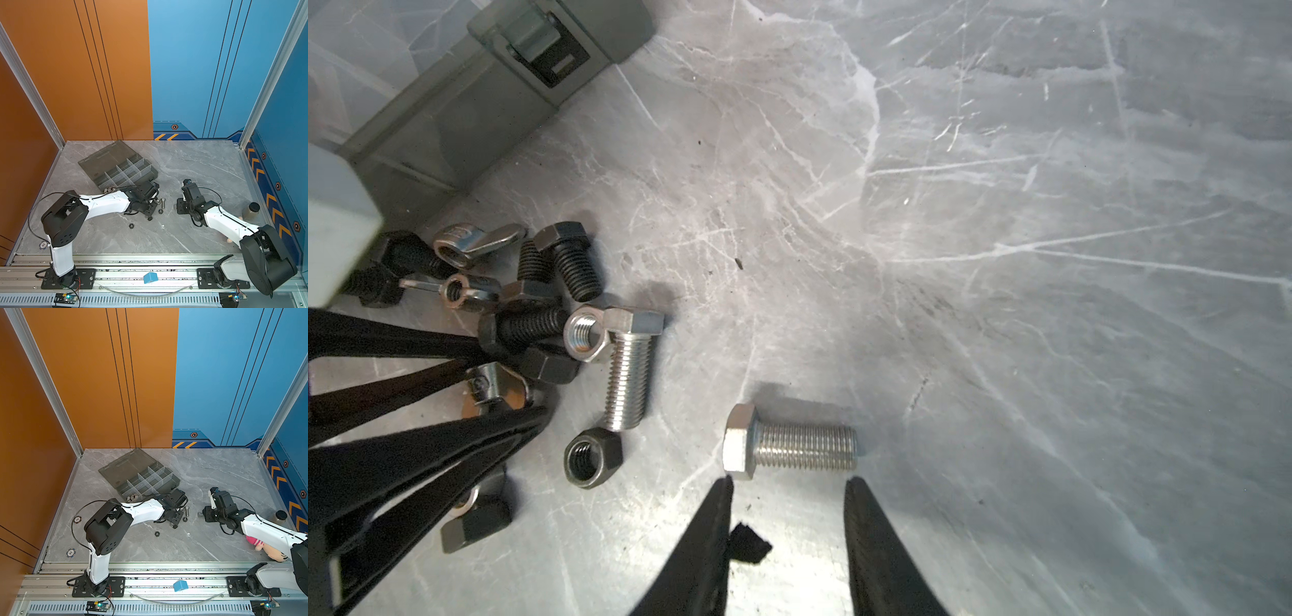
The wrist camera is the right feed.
left/right shift for the lone silver bolt at (790, 446) - Right 0.2 cm.
forward reach from the gripper tips to the lone silver bolt at (790, 446) - 2.9 cm.
